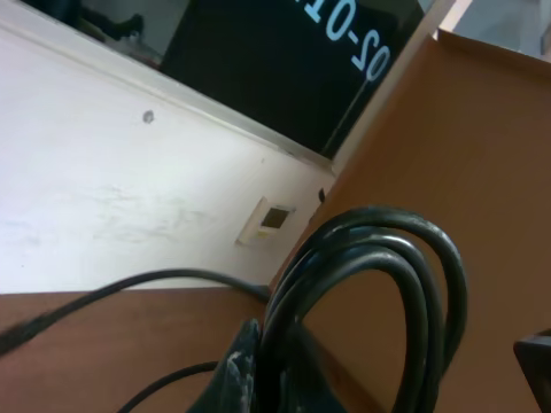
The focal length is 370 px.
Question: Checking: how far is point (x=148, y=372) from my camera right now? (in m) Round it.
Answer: 0.58 meters

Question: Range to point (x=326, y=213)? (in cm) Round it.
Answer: 102 centimeters

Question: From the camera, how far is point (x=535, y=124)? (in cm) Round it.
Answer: 75 centimeters

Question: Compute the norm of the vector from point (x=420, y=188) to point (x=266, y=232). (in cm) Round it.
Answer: 38 centimeters

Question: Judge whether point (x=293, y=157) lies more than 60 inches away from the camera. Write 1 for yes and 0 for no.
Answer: 0

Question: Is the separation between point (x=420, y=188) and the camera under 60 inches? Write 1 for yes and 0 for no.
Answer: 1

